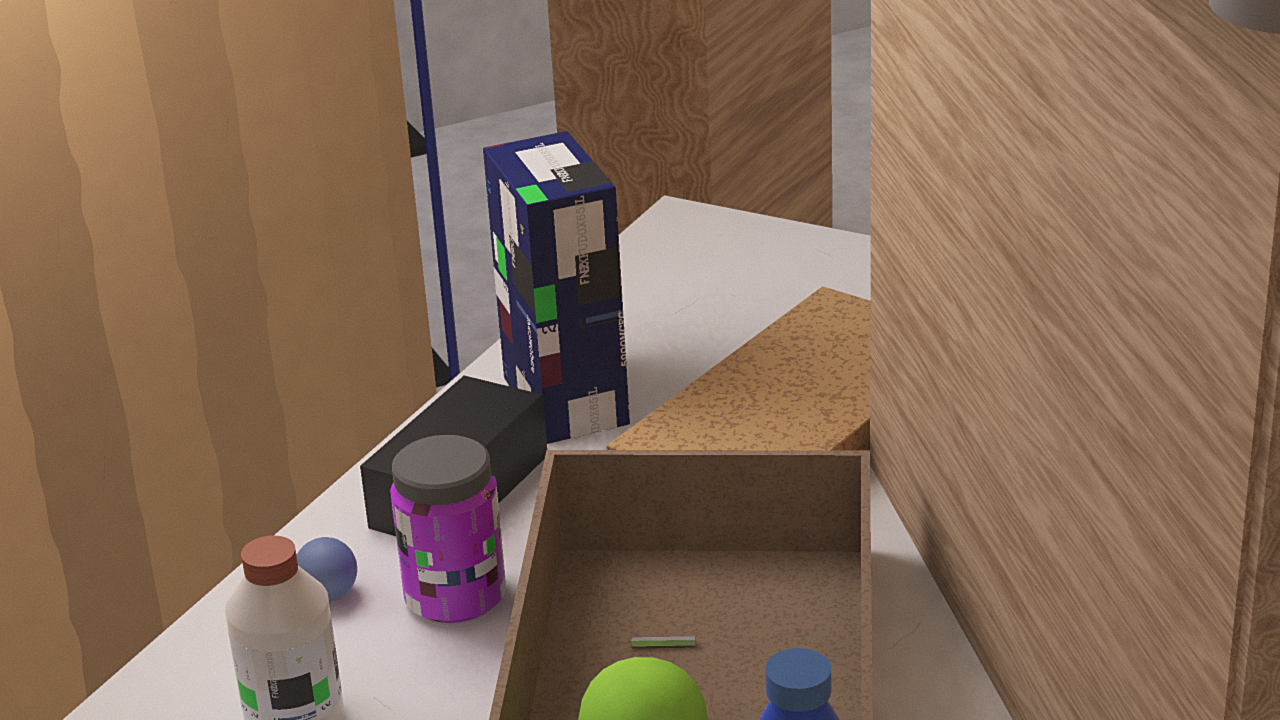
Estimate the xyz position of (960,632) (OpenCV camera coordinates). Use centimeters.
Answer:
(19.1, 16.3, 136.0)

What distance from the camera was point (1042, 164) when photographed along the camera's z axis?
1105 millimetres

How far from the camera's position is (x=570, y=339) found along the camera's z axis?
1.531 m

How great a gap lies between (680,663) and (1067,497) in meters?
0.298

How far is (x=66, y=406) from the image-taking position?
1678 millimetres

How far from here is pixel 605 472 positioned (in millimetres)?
1416

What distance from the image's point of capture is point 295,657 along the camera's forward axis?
4.155 ft

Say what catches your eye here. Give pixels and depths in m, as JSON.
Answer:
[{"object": "box", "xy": [558, 282], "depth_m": 1.507}]

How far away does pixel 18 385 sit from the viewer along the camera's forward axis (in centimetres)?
162.7

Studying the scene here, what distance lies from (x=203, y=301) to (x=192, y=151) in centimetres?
12.4

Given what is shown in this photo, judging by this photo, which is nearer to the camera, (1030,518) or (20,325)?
(1030,518)

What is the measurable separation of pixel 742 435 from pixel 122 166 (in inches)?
20.43

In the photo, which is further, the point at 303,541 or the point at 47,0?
the point at 47,0

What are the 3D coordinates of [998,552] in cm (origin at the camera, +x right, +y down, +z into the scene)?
(19.9, 10.7, 126.8)

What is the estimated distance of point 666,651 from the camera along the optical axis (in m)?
1.353

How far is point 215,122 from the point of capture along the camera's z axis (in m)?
1.765

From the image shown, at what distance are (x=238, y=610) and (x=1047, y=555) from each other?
1.454ft

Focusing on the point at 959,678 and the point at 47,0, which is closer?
the point at 959,678
